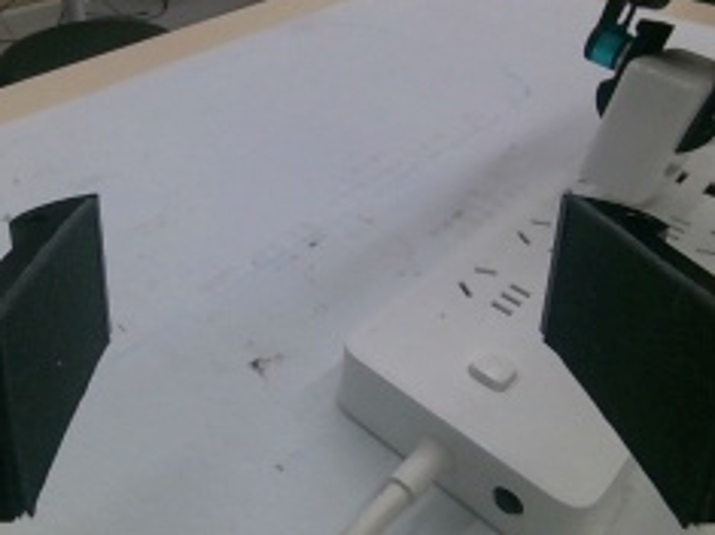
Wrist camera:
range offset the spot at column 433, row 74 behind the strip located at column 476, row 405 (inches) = 9.7
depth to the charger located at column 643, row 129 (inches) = 10.3
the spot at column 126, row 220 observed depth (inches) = 12.1
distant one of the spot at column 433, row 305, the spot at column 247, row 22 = spot at column 247, row 22
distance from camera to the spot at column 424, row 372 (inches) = 8.4
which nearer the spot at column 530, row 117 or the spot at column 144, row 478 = spot at column 144, row 478
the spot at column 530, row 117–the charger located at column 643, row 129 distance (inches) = 6.3
